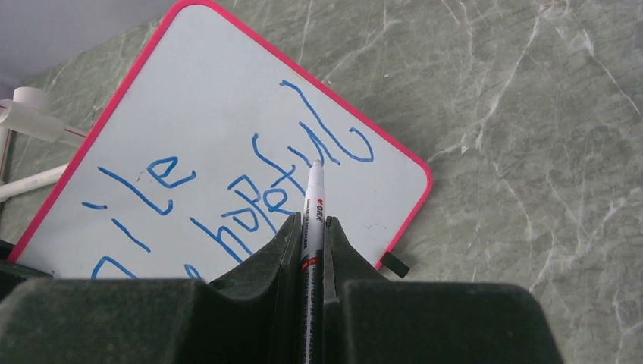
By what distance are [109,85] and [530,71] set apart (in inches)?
27.51

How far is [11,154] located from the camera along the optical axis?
700mm

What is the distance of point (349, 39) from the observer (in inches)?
17.52

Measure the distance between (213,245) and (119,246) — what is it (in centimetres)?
7.7

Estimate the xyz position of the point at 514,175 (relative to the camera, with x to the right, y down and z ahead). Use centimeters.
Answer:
(18.8, -0.5, 33.0)

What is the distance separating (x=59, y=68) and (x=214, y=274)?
28.09 inches

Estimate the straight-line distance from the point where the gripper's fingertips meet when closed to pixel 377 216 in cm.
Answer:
17.6

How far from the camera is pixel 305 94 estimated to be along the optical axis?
11.67 inches

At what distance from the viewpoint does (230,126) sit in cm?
28.7

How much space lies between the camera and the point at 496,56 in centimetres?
36.5

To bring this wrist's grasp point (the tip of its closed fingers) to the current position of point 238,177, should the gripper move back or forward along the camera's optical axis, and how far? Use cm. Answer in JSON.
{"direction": "forward", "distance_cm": 14.7}

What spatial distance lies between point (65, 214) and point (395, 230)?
283mm

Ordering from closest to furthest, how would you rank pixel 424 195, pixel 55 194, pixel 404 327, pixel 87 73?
pixel 404 327 < pixel 55 194 < pixel 424 195 < pixel 87 73

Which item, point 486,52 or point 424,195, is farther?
point 486,52

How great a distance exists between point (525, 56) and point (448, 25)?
9.7 cm

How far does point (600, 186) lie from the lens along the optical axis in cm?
30.1

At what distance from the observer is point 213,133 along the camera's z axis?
0.933 ft

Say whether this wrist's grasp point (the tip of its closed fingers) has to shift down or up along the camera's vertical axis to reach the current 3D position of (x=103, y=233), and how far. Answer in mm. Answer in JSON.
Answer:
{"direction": "down", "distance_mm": 25}

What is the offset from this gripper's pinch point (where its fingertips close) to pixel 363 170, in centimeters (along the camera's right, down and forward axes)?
(4.0, -2.8, 16.1)

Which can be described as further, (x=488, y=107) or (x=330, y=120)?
(x=488, y=107)

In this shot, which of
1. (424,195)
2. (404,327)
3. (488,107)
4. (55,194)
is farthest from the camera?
(488,107)

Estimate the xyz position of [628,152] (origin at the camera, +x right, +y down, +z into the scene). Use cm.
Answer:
(27.7, -2.6, 29.9)

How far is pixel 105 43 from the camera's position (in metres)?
0.670

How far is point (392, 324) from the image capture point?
31mm

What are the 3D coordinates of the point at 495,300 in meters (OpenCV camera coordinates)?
(0.017, 0.012, 0.033)

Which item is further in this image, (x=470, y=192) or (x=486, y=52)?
(x=486, y=52)

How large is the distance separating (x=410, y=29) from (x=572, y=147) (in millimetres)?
229
